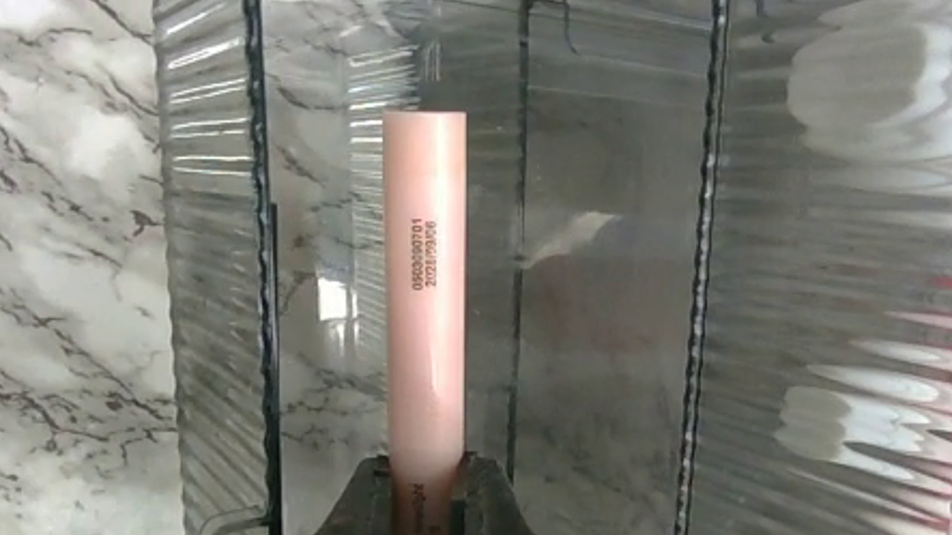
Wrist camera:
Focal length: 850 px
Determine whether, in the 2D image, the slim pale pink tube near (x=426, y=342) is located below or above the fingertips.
above
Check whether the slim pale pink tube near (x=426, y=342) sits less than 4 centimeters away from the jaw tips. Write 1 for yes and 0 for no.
1
